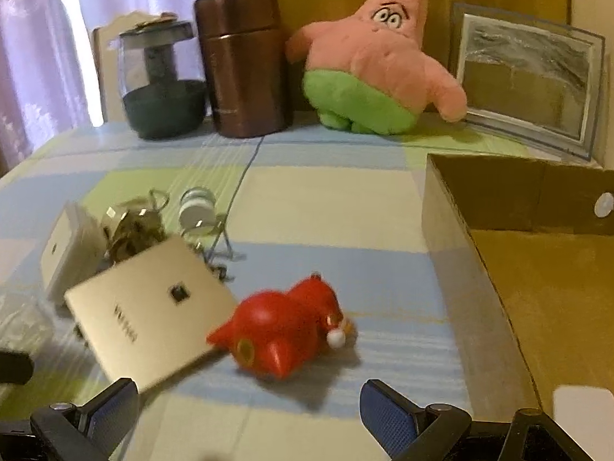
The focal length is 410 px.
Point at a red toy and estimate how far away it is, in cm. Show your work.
Pixel: (275, 331)
Endpoints: (257, 292), (298, 367)
Size in pixels = sqrt((298 - 257)^2 + (367 - 292)^2) = 85 px
Real size: about 4.3 cm
Depth = focal length * real size / size in pixels = 410 * 4.3 / 85 = 20.7 cm
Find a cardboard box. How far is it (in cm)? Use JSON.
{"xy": [557, 294], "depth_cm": 22.5}
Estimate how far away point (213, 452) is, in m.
0.19
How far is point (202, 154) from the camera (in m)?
0.48
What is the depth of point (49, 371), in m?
0.24
